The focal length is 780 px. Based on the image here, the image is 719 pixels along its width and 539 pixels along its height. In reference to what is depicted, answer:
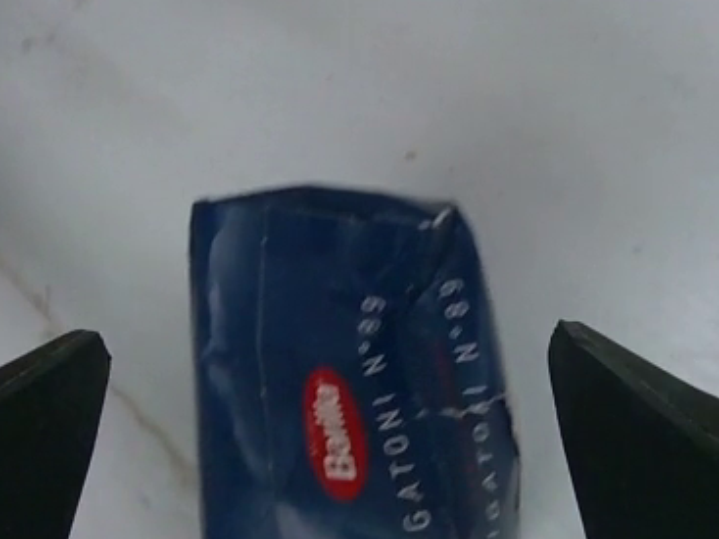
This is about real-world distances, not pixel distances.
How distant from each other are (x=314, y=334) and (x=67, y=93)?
1.131 feet

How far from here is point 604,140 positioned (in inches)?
16.12

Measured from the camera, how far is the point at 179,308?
440 mm

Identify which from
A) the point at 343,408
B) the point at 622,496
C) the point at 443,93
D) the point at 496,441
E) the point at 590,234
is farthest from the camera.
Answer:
the point at 443,93

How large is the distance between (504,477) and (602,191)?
21.4 centimetres

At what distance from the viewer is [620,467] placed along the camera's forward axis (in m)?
0.111

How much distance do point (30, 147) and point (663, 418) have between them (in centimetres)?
46.9

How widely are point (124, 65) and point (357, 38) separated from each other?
0.151 metres

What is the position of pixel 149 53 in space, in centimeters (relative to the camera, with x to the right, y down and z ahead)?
(-13.2, -13.6, 48.1)

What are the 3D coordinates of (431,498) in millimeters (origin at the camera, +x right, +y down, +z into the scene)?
(19, 60, 206)

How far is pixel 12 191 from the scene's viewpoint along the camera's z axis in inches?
18.88

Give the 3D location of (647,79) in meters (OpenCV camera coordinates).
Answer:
(0.154, -0.102, 0.411)

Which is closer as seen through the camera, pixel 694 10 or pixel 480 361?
pixel 480 361

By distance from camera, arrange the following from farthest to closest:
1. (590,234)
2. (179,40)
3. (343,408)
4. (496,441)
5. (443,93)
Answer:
(179,40), (443,93), (590,234), (496,441), (343,408)

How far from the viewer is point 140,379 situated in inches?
17.13

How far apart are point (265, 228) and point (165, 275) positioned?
0.775ft

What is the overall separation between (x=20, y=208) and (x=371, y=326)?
33.8 centimetres

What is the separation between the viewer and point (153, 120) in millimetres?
470

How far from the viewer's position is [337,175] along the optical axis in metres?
0.437

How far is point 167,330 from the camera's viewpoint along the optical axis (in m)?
0.438

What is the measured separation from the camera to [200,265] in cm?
22.8

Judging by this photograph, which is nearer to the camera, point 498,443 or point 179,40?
point 498,443

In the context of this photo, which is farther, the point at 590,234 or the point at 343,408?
the point at 590,234
